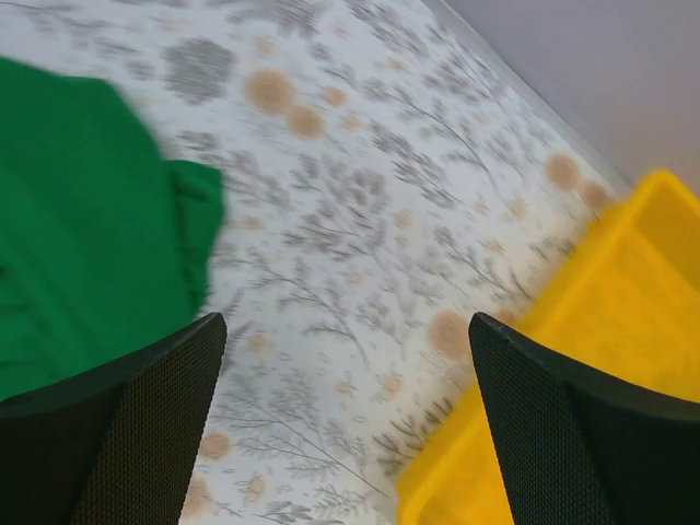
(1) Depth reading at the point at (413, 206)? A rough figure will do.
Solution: 0.38 m
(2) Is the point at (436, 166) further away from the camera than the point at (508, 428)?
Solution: Yes
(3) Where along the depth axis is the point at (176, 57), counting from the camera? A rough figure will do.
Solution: 0.35 m
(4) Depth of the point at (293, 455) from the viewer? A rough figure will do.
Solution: 0.33 m
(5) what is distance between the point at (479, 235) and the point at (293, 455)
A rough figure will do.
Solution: 0.25 m
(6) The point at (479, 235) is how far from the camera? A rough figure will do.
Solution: 0.39 m
